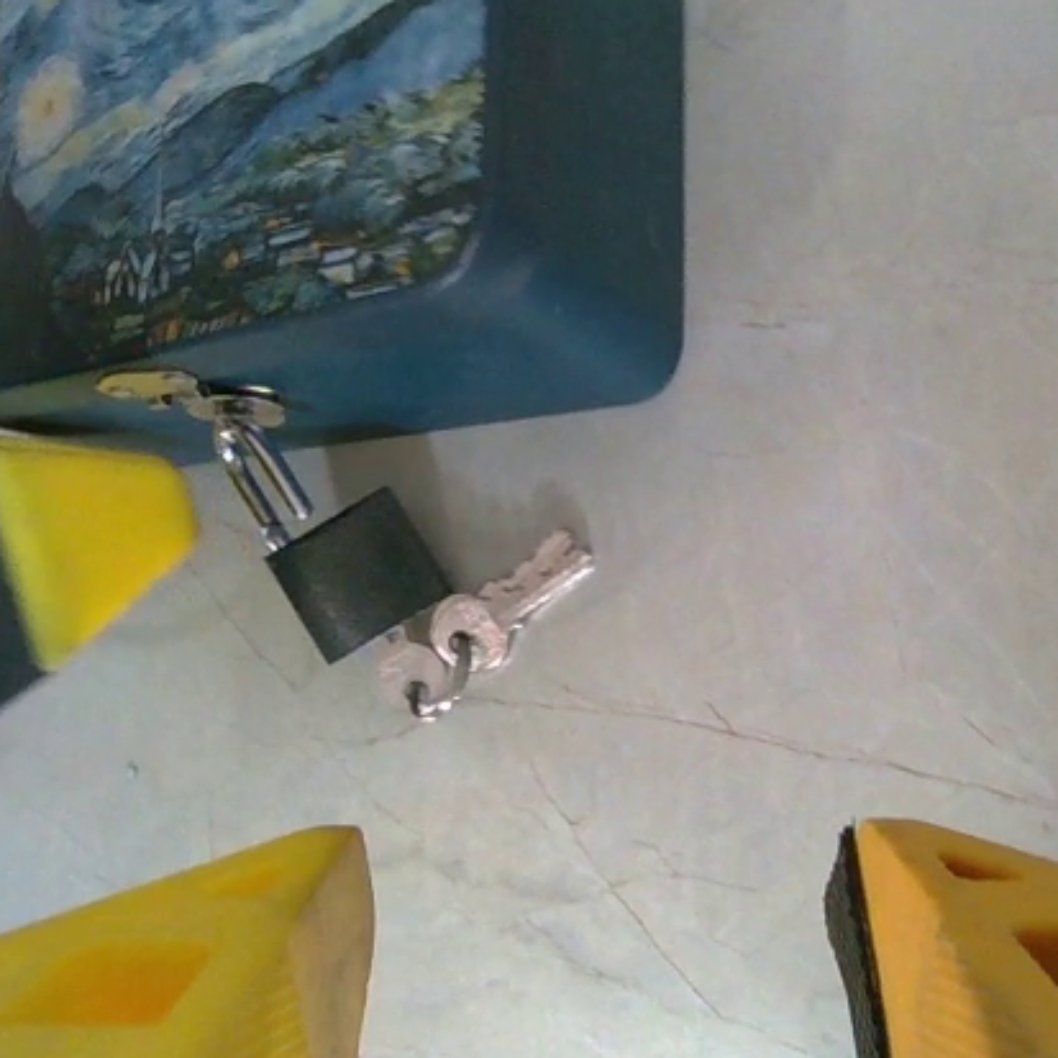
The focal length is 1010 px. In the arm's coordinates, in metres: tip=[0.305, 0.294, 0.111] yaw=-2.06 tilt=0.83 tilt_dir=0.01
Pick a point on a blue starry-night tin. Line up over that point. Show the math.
Blue starry-night tin: at (298, 165)
Spot straight below the gripper: (866, 817)
Gap right in the picture ≈ -0.069 m
Gap up in the picture ≈ 0.107 m
Picture right, in the arm's axes = (cos(yaw), sin(yaw)) = (cos(-2.06), sin(-2.06)) = (-0.470, -0.883)
Picture up, in the arm's axes = (-sin(yaw), cos(yaw)) = (0.883, -0.470)
Move = gap right × picture right + gap up × picture up = -0.069 × (-0.470, -0.883) + 0.107 × (0.883, -0.470) = (0.127, 0.011) m
New position = tip + move = (0.305, 0.294) + (0.127, 0.011) = (0.432, 0.305) m
Distance to move = √(0.127² + 0.011²) = 0.127 m
Lined up to begin with (within 0.02 m)? 0.127 ≥ 0.02, so no
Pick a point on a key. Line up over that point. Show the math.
Key: at (526, 590)
Spot straight below the gripper: (866, 817)
Gap right in the picture ≈ -0.071 m
Gap up in the picture ≈ 0.046 m
Picture right, in the arm's axes = (cos(yaw), sin(yaw)) = (cos(-2.06), sin(-2.06)) = (-0.470, -0.883)
Picture up, in the arm's axes = (-sin(yaw), cos(yaw)) = (0.883, -0.470)
Move = gap right × picture right + gap up × picture up = -0.071 × (-0.470, -0.883) + 0.046 × (0.883, -0.470) = (0.074, 0.041) m
New position = tip + move = (0.305, 0.294) + (0.074, 0.041) = (0.379, 0.335) m
Distance to move = √(0.074² + 0.041²) = 0.085 m
Lined up to begin with (within 0.02 m)? 0.085 ≥ 0.02, so no
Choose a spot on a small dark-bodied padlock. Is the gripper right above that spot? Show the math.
Small dark-bodied padlock: at (362, 567)
Spot straight below the gripper: (866, 817)
Gap right in the picture ≈ -0.100 m
Gap up in the picture ≈ 0.051 m
Picture right, in the arm's axes = (cos(yaw), sin(yaw)) = (cos(-2.06), sin(-2.06)) = (-0.470, -0.883)
Picture up, in the arm's axes = (-sin(yaw), cos(yaw)) = (0.883, -0.470)
Move = gap right × picture right + gap up × picture up = -0.100 × (-0.470, -0.883) + 0.051 × (0.883, -0.470) = (0.092, 0.064) m
New position = tip + move = (0.305, 0.294) + (0.092, 0.064) = (0.397, 0.358) m
Distance to move = √(0.092² + 0.064²) = 0.112 m
Lined up (within 0.02 m)? 0.112 ≥ 0.02, so no
